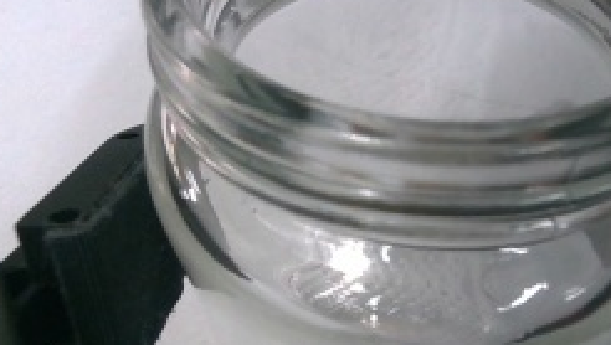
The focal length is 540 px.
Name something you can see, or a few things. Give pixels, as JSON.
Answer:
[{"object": "glass jar", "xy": [428, 249]}]

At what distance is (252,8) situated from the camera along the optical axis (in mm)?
156

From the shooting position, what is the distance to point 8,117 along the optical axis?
23.2cm

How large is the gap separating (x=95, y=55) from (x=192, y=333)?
144 millimetres

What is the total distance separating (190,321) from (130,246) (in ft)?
0.33

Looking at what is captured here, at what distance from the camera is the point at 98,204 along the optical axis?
0.08 metres

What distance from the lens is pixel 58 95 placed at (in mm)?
240

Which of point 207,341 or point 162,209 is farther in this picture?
point 207,341

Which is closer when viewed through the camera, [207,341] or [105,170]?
[105,170]

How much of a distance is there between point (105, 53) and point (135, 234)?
0.637ft

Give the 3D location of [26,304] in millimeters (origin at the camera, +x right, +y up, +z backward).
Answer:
(-36, -17, -74)

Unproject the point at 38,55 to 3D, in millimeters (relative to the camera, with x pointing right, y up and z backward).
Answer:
(-117, 51, -256)

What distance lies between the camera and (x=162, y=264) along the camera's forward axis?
9.2 cm

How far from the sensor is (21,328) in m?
0.07

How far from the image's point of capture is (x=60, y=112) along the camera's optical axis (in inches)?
9.23

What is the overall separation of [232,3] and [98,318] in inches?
3.86

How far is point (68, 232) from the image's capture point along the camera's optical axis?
0.242ft
